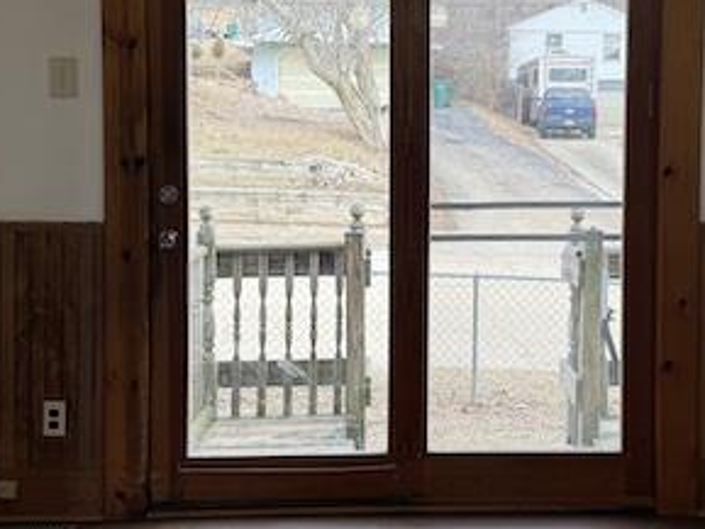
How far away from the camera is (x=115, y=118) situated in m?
3.47

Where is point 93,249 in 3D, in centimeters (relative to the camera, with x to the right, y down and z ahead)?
(-84, -5, 353)

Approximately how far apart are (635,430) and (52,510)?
1967 millimetres

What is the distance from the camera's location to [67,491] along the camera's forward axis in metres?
3.62

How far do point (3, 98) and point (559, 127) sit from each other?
1829 mm

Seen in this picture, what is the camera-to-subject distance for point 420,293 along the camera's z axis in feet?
11.7

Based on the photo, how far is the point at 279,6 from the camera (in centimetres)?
346

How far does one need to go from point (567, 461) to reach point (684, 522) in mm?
428

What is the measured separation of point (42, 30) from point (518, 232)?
1698 mm

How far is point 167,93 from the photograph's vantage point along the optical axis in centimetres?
349

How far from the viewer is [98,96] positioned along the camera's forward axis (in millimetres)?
3465

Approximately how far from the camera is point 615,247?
354cm

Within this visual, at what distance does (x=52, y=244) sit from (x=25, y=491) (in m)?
0.82

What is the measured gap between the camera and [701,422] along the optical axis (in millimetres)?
3535

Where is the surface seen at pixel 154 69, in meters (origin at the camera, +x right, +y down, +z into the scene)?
(-0.64, -0.64, 3.47)

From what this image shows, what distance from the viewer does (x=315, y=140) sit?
351cm

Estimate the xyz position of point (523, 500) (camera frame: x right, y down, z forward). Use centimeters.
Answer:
(59, 81, 363)

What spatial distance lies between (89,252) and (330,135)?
88 centimetres
